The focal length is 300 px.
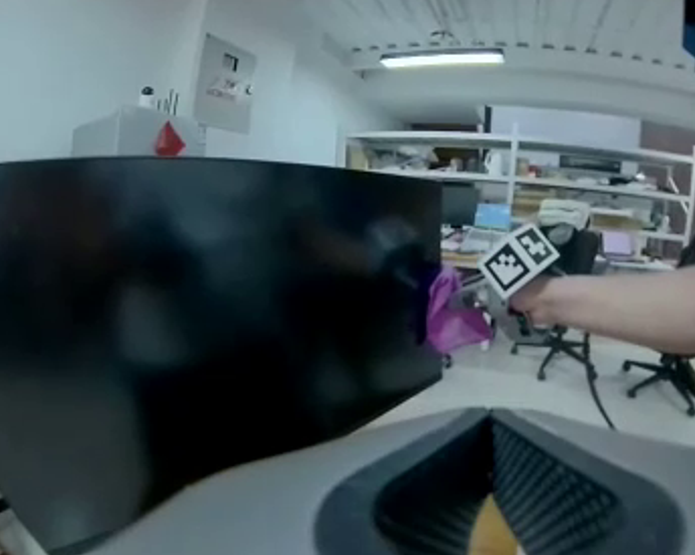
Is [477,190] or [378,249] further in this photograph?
[477,190]

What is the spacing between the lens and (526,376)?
1.638m

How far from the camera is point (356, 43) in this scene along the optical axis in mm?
2798

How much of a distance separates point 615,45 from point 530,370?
2.942m

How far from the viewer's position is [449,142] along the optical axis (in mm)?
2806

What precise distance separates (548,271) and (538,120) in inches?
193.88

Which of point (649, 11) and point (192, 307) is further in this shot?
point (649, 11)

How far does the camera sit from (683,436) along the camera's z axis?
794mm

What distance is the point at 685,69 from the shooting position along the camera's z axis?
130.2 centimetres

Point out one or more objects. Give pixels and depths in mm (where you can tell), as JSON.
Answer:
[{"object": "cloth", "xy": [457, 315], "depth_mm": 454}, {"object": "screen", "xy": [160, 315]}]

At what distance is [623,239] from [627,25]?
1826 mm

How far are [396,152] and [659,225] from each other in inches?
120.13

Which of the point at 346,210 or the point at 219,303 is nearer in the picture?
the point at 219,303

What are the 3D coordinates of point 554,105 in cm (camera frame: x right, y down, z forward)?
(206.6, -189.6, 244.7)

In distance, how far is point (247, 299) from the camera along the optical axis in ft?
1.041

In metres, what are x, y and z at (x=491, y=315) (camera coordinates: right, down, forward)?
(0.194, 0.056, 0.385)

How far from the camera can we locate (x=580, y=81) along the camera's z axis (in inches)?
82.40

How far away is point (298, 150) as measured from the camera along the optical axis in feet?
8.814
